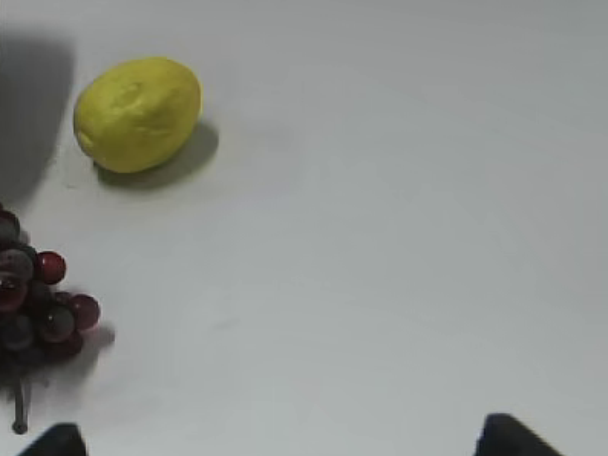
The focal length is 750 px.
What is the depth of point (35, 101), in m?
0.506
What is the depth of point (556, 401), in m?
0.378
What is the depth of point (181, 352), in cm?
39.0
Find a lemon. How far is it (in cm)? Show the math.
Pixel: (138, 112)
Endpoints: (92, 158), (185, 66)
Apparent size = √((185 − 92)² + (158 − 66)²) = 131 px
Physical size ≈ 7.9 cm
Depth = focal length × physical size / apparent size = 750 × 7.9 / 131 = 45.2 cm
